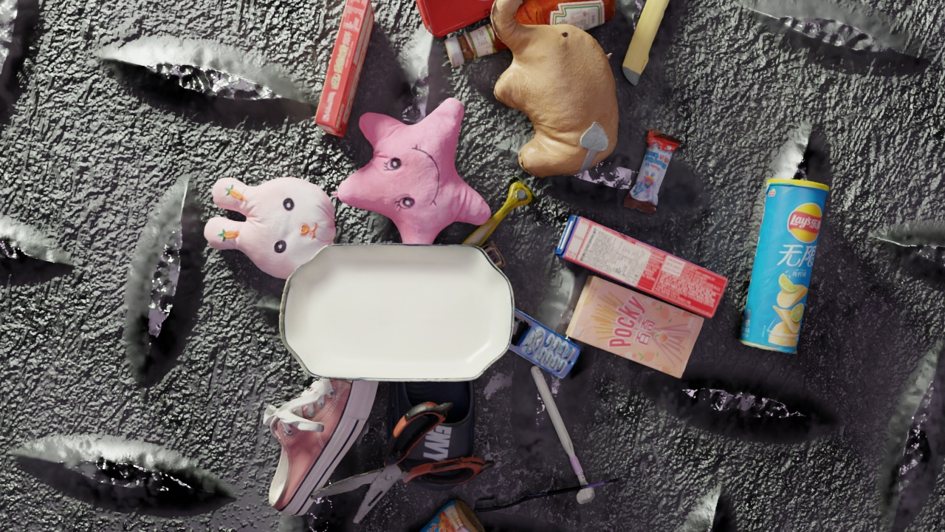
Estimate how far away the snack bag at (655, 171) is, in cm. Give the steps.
Endpoints: (665, 134), (638, 210)
Actual span ≈ 10.1 cm
Span in pixels = √((665 - 638)² + (210 - 134)²) = 81 px
Focal length ≈ 680 px
Distance from the camera = focal length × actual span / span in pixels = 680 × 10.1 / 81 = 84.8 cm
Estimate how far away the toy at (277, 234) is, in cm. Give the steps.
Endpoints: (204, 228), (335, 228)
Actual span ≈ 15.7 cm
Span in pixels = 335 - 204 = 131 px
Distance from the camera = focal length × actual span / span in pixels = 680 × 15.7 / 131 = 81.5 cm
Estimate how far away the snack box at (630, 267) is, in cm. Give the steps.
Endpoints: (561, 233), (720, 299)
Actual span ≈ 21.4 cm
Span in pixels = √((720 - 561)² + (299 - 233)²) = 172 px
Distance from the camera = focal length × actual span / span in pixels = 680 × 21.4 / 172 = 84.6 cm
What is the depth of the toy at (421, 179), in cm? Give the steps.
Endpoints: (333, 196), (481, 197)
Actual span ≈ 17.6 cm
Span in pixels = √((481 - 333)² + (197 - 196)²) = 148 px
Distance from the camera = focal length × actual span / span in pixels = 680 × 17.6 / 148 = 80.9 cm
